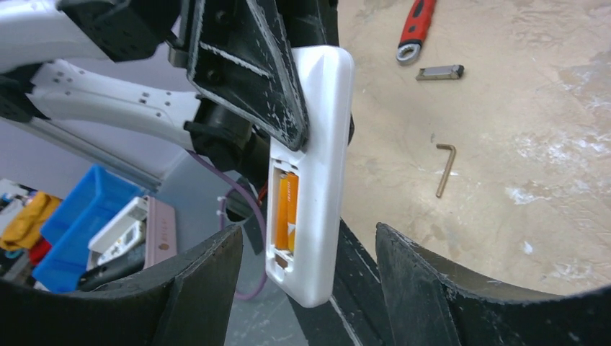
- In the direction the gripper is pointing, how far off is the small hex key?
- 17.2 cm
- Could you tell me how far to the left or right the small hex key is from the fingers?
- 15.1 cm right
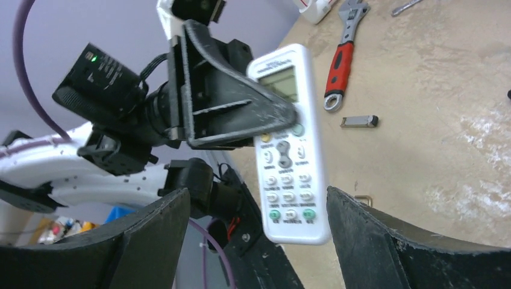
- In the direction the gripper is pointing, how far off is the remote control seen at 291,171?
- 2.2 cm
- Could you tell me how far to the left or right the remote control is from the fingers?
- 2.2 cm right
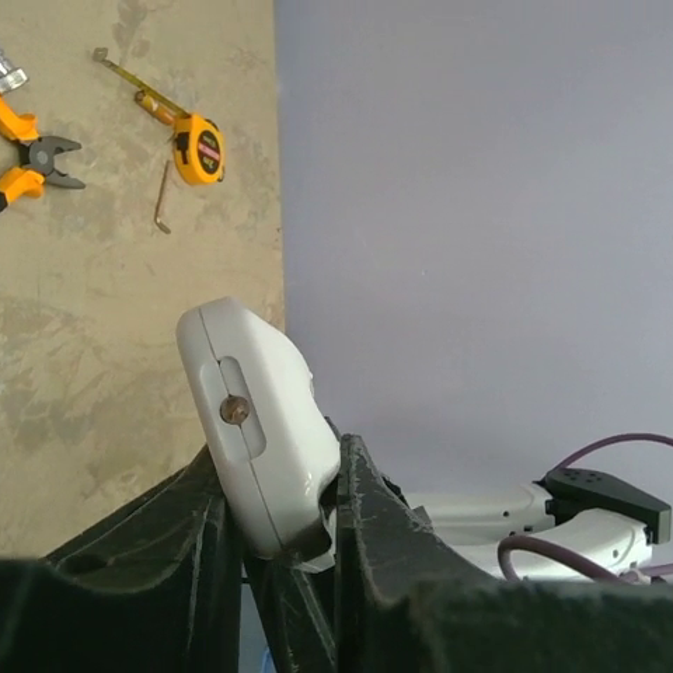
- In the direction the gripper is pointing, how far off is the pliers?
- 24.8 cm
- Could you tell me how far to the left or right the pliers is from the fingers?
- 17.4 cm left
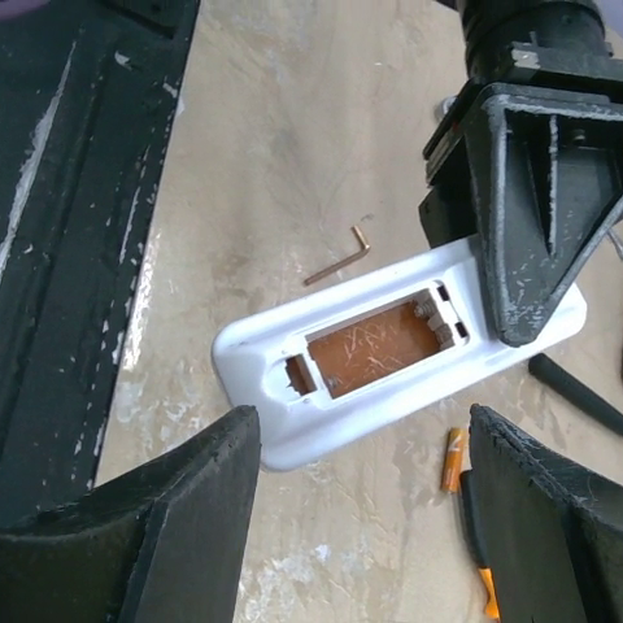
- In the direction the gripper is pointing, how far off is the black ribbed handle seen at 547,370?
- 19.2 cm
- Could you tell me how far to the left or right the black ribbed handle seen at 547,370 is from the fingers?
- 14.0 cm right
